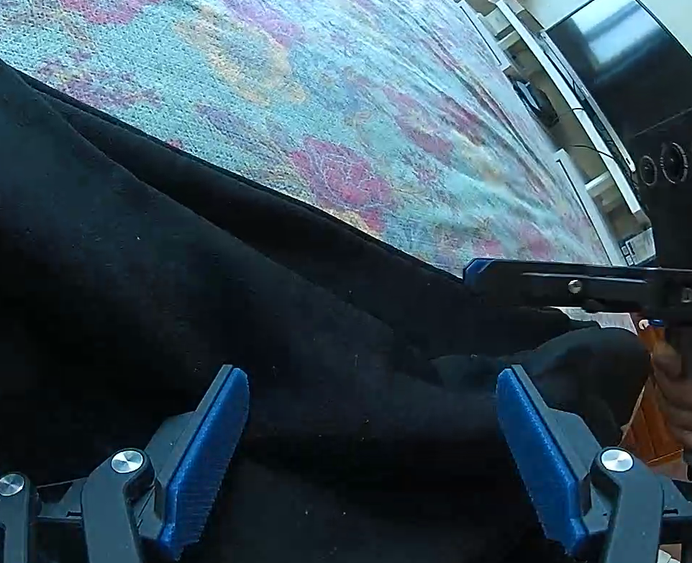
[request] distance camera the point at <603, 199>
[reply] 1.45 m
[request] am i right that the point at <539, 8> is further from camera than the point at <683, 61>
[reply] yes
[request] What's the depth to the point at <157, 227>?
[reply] 0.12 m
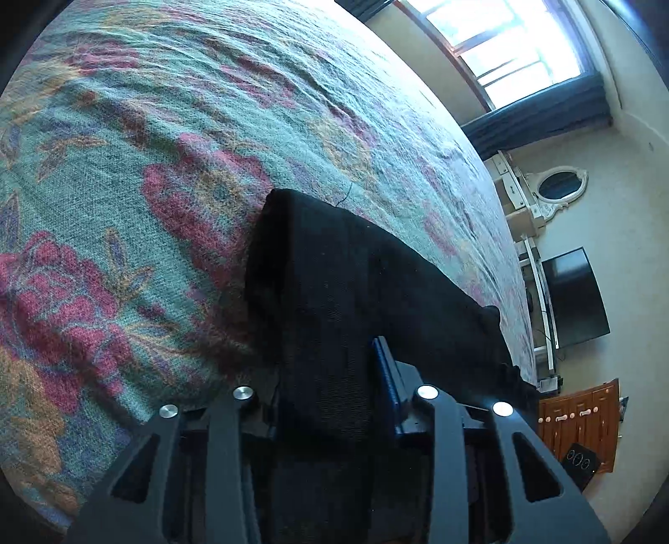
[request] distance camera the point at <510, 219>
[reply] 2.06 m
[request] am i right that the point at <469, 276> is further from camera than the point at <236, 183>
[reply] yes
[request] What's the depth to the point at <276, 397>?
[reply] 0.08 m
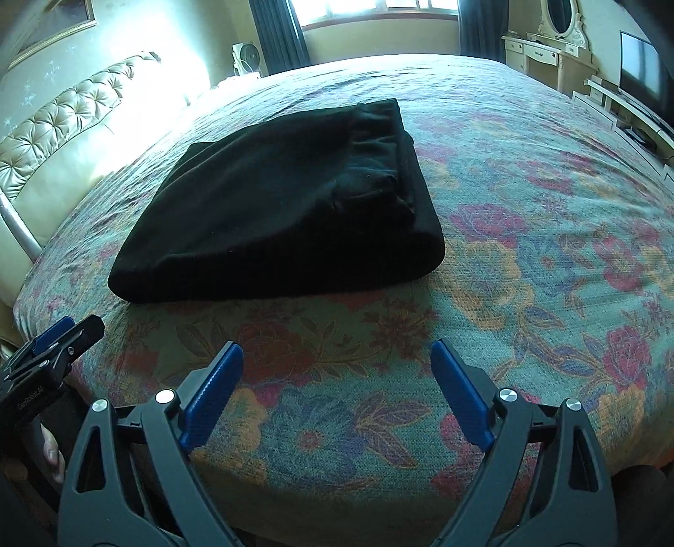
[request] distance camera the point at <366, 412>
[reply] 0.12 m
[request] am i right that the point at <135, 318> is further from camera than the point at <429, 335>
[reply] yes
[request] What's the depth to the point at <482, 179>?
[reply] 0.22 m
